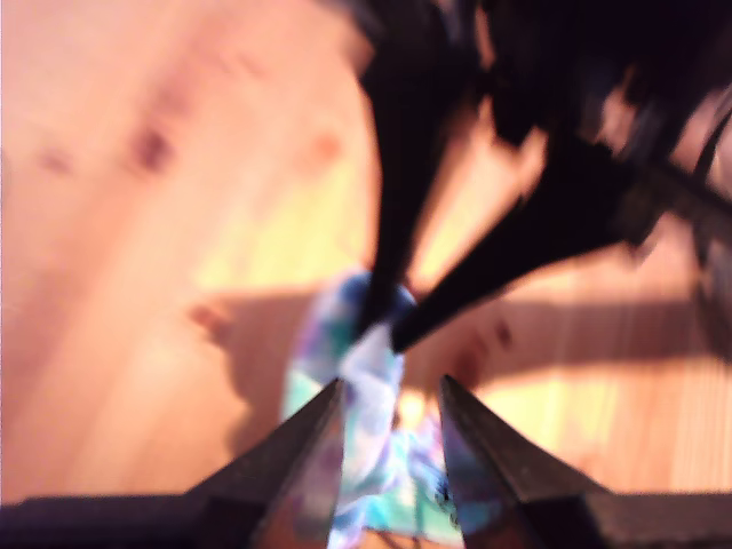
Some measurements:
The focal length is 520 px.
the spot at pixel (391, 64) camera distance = 12.1 cm
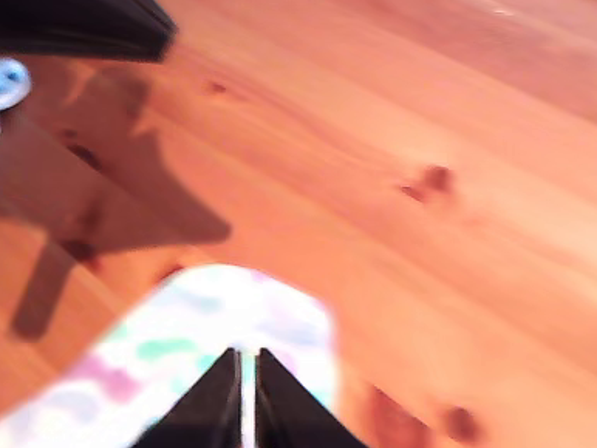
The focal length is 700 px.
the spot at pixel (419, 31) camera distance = 43.9 cm
